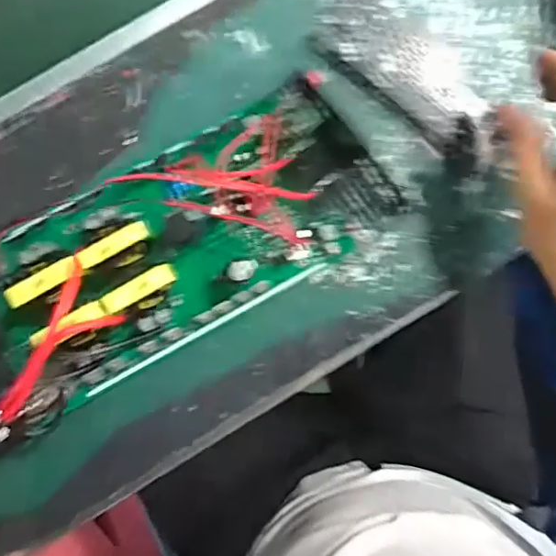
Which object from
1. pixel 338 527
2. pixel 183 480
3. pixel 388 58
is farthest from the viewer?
pixel 183 480

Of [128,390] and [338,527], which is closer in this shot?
[128,390]

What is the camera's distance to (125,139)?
0.368m

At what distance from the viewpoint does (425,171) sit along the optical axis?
1.239ft

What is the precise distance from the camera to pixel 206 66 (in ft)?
1.203

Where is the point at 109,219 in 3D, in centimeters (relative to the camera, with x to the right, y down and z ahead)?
(-11.5, -4.0, 34.9)

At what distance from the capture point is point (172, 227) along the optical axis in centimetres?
35.2

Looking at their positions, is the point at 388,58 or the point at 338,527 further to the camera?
the point at 338,527

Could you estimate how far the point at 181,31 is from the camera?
0.364 m

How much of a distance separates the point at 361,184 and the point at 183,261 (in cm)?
13.9

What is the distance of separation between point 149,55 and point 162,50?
0.035 ft

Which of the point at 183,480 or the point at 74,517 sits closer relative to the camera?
the point at 74,517

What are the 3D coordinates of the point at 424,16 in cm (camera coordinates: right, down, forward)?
(10.7, -19.1, 37.1)

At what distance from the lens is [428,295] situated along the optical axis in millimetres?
382

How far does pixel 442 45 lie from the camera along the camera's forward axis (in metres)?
0.375

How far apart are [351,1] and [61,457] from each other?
38.9cm

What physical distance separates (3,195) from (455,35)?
13.86 inches

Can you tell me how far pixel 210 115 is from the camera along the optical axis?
1.216 ft

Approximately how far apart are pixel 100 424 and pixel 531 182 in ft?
1.094

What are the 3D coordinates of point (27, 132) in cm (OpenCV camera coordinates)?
(-18.1, -10.6, 36.7)

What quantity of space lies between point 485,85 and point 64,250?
12.62 inches

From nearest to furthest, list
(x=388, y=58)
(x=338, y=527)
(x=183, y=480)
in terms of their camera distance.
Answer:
(x=388, y=58) → (x=338, y=527) → (x=183, y=480)

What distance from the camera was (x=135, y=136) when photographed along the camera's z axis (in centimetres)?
36.9
